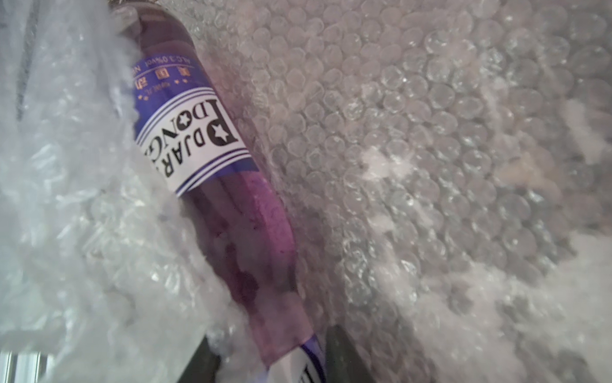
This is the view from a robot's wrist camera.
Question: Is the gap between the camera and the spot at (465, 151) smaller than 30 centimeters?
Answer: Yes.

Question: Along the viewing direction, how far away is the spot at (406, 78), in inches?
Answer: About 5.5 inches from the camera.

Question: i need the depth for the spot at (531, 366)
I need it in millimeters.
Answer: That's 109 millimeters.

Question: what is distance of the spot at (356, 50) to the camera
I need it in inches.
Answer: 5.9 inches from the camera.

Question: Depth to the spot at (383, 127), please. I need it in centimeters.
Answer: About 13.8 centimeters from the camera.

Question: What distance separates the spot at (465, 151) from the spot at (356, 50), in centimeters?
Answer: 6.8 centimeters

